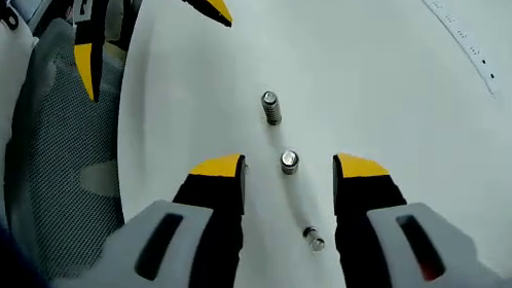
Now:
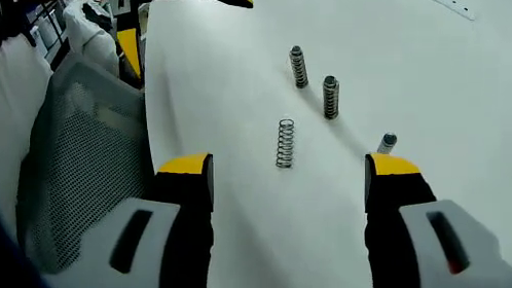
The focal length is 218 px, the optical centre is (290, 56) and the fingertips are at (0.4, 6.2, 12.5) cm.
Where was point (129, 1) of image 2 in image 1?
[91, 4]
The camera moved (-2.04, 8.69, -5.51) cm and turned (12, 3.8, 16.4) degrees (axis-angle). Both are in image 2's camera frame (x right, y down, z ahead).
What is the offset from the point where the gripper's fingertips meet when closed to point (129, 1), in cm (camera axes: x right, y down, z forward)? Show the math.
Match in image 1: (91, 4)
Lens distortion: too large to triangulate
Estimated depth ≈ 17.3 cm
Right of the camera ≈ -16.5 cm
Down from the camera ≈ -5.6 cm
From the fingertips = (right, down, depth) - fingertips = (-16.5, -5.6, 17.3) - (0.4, 6.2, 12.5) = (-16.9, -11.8, 4.8) cm
Would the fingertips close on that exact spot? no
